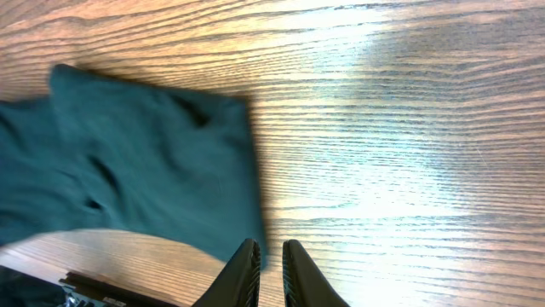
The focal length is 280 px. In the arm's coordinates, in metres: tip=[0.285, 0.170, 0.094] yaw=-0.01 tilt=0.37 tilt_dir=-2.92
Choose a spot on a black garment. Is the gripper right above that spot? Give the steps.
Black garment: pixel (128, 157)
Spot straight below the gripper: (326, 132)
Offset right in the picture ≈ -0.179 m
Offset up in the picture ≈ -0.054 m
Picture right, in the arm's axes = (cos(yaw), sin(yaw)) = (cos(-0.01), sin(-0.01)) = (1.000, -0.010)
Picture up, in the arm's axes = (-sin(yaw), cos(yaw)) = (0.010, 1.000)
Move = offset right · picture right + offset up · picture up = -0.179 · (1.000, -0.010) + (-0.054) · (0.010, 1.000) = (-0.180, -0.052) m
Goal = tip + move = (0.285, 0.170) + (-0.180, -0.052) = (0.105, 0.118) m
Distance to move = √((-0.180)² + (-0.052)²) = 0.187 m
Lined up (within 0.02 m)? 0.187 ≥ 0.02, so no
